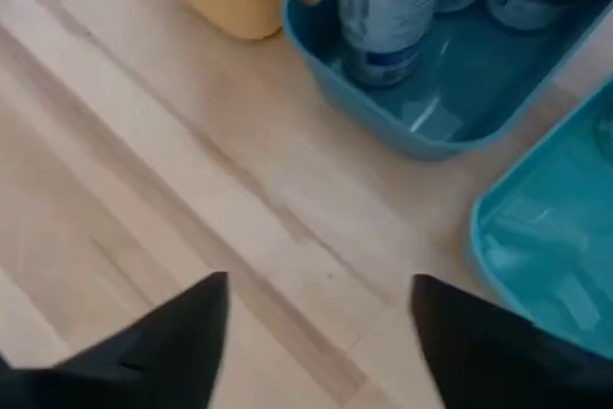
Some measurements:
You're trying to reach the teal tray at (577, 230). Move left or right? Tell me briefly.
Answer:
Relative to my fingers, the teal tray at (577, 230) is on my right.
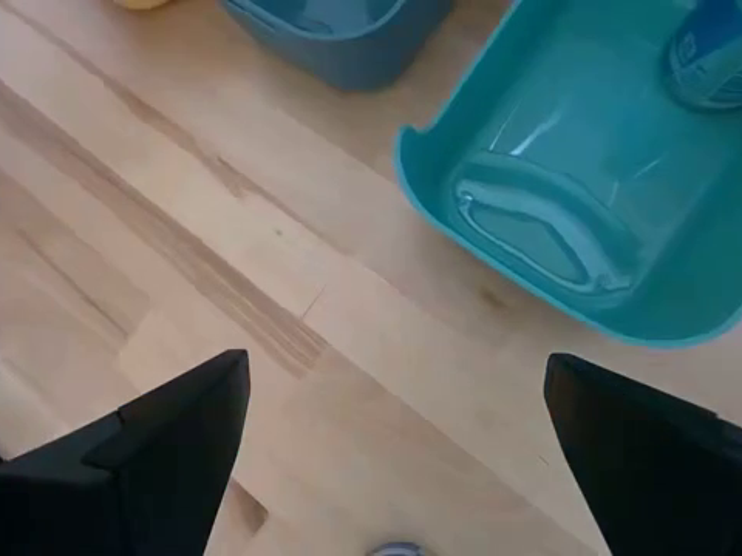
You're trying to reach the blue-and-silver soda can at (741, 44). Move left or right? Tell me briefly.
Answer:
Relative to my fingers, the blue-and-silver soda can at (741, 44) is on my right.
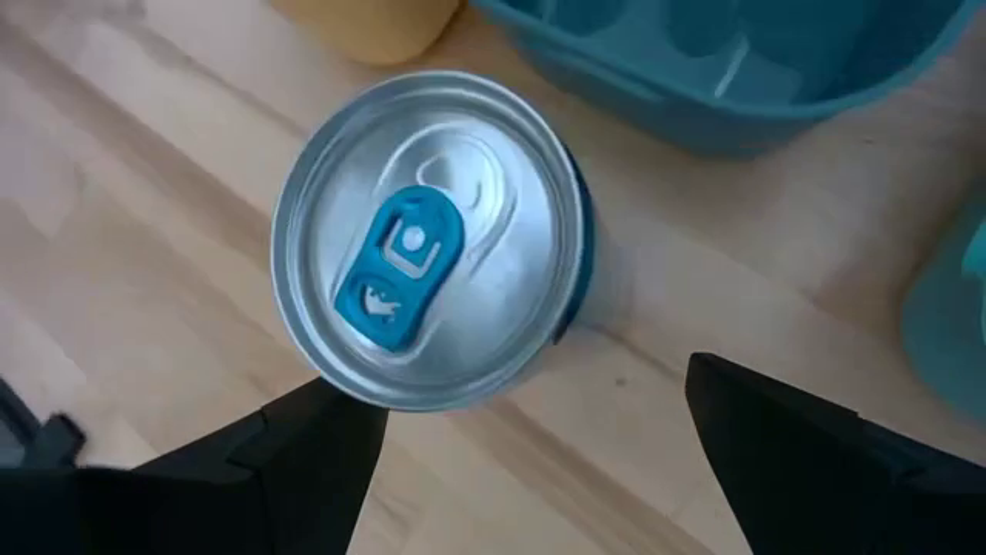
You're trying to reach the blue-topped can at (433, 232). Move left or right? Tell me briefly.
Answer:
Relative to my fingers, the blue-topped can at (433, 232) is on my left.
